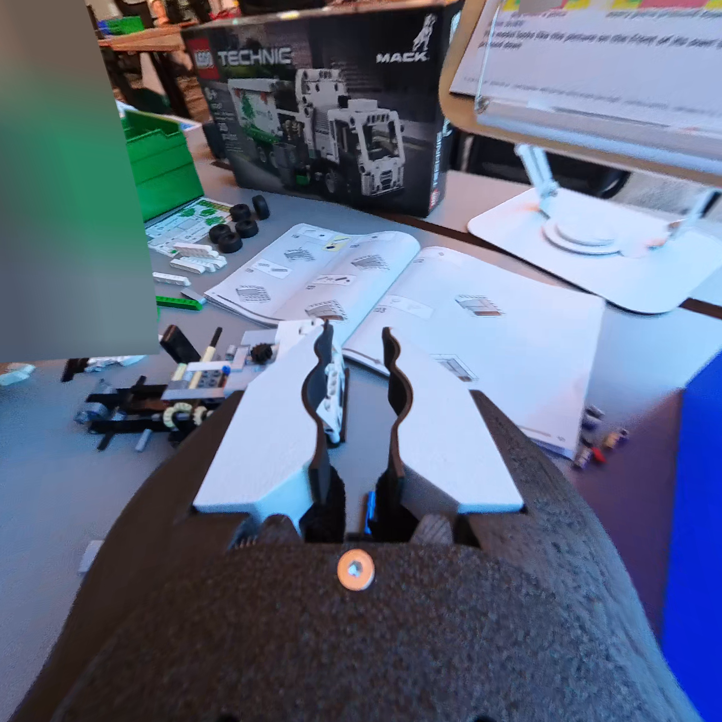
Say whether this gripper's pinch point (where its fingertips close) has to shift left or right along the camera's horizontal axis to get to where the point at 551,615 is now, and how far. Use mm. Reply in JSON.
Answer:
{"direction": "right", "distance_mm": 29}

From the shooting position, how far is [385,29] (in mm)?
294

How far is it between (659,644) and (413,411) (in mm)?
188

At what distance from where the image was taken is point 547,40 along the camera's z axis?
0.771 ft

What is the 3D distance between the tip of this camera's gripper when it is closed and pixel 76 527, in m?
0.237

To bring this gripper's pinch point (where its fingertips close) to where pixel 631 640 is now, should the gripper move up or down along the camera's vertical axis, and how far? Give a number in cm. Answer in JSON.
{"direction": "down", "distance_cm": 5.7}

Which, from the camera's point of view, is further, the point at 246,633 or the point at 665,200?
the point at 665,200

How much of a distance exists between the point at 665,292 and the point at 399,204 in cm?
30.7

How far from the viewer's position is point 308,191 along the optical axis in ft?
1.549

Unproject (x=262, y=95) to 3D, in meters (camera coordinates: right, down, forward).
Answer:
(-0.130, -0.351, 0.401)

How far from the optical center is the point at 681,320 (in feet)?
0.870

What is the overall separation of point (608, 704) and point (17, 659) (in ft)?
0.924

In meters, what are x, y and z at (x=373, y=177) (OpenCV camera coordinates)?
(0.017, -0.245, 0.406)

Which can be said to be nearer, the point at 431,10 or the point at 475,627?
the point at 475,627

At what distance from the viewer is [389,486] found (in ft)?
0.655

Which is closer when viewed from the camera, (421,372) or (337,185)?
(421,372)

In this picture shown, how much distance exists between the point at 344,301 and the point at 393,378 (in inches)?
7.78

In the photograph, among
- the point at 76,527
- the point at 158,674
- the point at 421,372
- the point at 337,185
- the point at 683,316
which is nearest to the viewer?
the point at 158,674

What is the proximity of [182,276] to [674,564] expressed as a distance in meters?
0.498

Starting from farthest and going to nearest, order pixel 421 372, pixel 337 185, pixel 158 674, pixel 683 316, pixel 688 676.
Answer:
1. pixel 337 185
2. pixel 683 316
3. pixel 688 676
4. pixel 421 372
5. pixel 158 674

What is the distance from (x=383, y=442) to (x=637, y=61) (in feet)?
1.020

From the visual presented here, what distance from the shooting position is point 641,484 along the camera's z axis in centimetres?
18.9

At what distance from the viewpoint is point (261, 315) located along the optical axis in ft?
1.034

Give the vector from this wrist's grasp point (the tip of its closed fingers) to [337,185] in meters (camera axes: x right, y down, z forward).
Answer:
(-0.033, -0.240, 0.290)

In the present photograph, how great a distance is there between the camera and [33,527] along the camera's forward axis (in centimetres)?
20.9

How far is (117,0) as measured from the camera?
3515mm

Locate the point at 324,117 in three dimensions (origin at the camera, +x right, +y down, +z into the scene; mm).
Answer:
(-46, -307, 382)
